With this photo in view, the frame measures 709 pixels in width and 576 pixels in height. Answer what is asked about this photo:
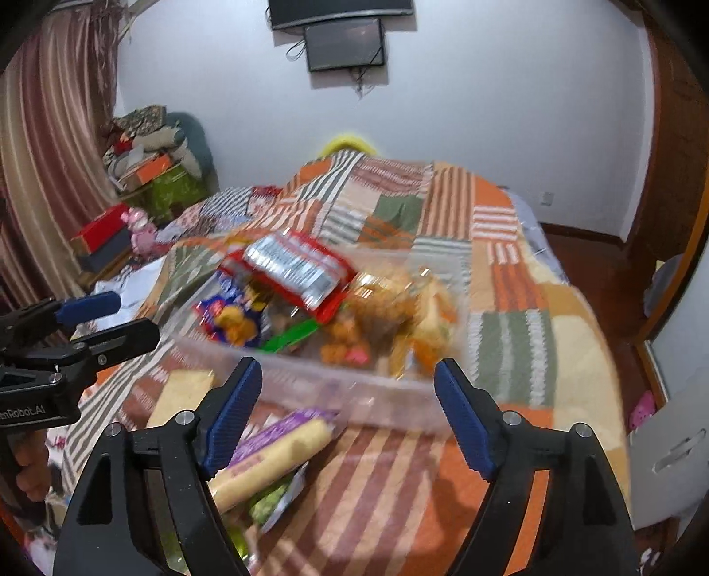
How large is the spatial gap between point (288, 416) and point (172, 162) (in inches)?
68.63

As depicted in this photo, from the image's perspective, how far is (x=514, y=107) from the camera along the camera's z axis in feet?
3.358

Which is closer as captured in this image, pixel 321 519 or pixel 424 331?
pixel 321 519

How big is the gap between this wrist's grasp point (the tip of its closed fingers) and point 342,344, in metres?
0.106

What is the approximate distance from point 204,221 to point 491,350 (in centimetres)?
109.1

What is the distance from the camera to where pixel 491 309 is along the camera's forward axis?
0.291 meters

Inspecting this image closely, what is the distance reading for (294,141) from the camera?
55.23 inches

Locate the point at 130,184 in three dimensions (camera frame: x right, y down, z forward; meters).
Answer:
(-1.239, -0.630, 1.113)

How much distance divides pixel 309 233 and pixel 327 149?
3.633 feet

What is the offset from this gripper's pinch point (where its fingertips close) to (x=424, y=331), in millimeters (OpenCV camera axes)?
(58, -8, 72)

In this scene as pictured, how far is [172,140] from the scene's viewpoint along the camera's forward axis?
1211 millimetres

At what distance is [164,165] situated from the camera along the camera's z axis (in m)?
1.229

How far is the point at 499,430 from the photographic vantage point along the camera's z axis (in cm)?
6.7

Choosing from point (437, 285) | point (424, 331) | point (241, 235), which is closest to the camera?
point (424, 331)

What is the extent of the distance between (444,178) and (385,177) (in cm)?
15.6

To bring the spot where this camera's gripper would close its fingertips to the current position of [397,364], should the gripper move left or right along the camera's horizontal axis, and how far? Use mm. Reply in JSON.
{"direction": "right", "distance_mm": 39}

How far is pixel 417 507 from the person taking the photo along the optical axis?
5.62 inches

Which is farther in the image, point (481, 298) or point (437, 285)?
point (481, 298)

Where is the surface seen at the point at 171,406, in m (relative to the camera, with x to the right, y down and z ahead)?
(-0.152, 0.097, 0.188)

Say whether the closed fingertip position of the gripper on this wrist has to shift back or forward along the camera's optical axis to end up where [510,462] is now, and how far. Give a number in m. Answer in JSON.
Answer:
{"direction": "back", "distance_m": 0.076}

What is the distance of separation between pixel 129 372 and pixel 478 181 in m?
0.816

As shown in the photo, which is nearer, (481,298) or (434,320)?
(434,320)

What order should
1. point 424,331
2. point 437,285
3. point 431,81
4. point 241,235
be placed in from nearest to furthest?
1. point 424,331
2. point 437,285
3. point 241,235
4. point 431,81

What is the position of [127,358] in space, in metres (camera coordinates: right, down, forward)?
(-0.108, 0.032, 0.101)

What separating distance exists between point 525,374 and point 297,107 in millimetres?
1598

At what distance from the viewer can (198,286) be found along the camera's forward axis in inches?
14.03

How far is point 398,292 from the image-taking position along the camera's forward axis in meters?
0.221
